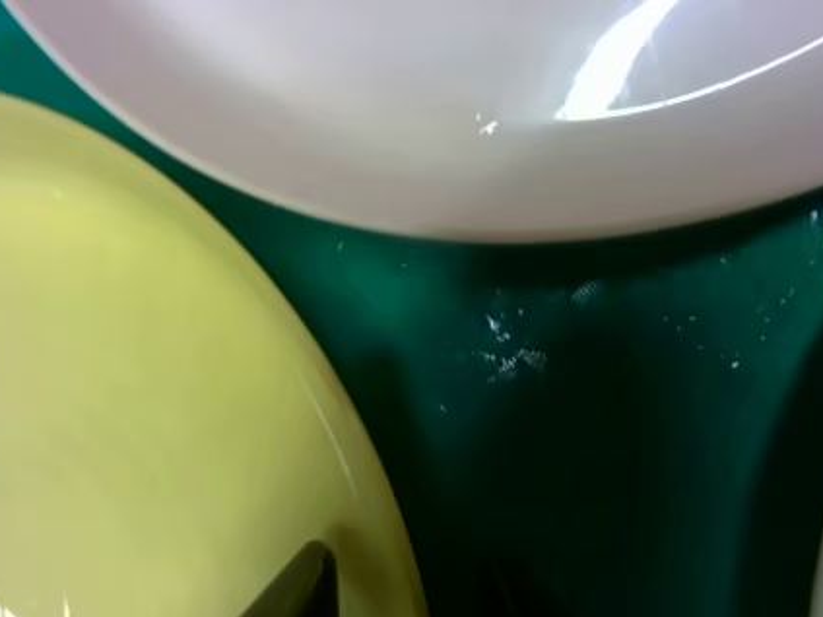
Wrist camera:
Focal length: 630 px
Right now, the pale yellow-green plate seen at (80, 447) is 6 cm from the gripper tips.
The TCP reaches the teal tray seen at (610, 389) after a tool-frame translation of 3 cm right, 3 cm up and 1 cm forward.
From the hand's current position, the white plate seen at (476, 119) is to the right.
